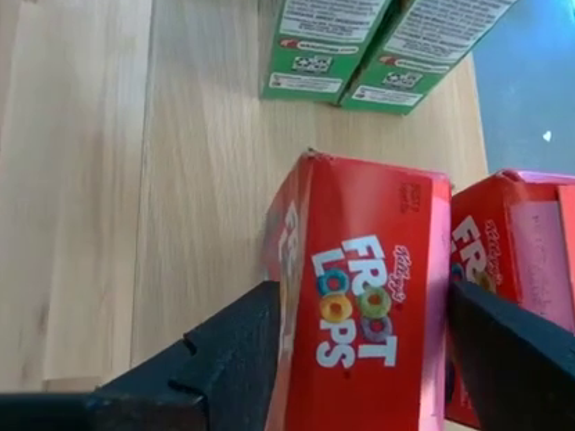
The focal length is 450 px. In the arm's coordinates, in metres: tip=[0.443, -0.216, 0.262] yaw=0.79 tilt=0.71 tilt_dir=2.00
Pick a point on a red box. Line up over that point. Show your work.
Red box: pixel (359, 323)
Where the gripper would land: (370, 297)
Offset right in the image ≈ -0.006 m
Offset up in the image ≈ -0.007 m
Image right, in the arm's axes = (cos(yaw), sin(yaw)) = (cos(0.79), sin(0.79)) = (0.704, 0.710)
Image up, in the arm's axes = (-sin(yaw), cos(yaw)) = (-0.710, 0.704)
Move = offset right × image right + offset up × image up = -0.006 × (0.704, 0.710) + (-0.007) × (-0.710, 0.704) = (0.001, -0.009) m
New position = tip + move = (0.443, -0.216) + (0.001, -0.009) = (0.444, -0.225) m
Distance to move = √(0.001² + (-0.009)²) = 0.009 m
Lined up already (within 0.02 m)? 0.009 < 0.02, so yes
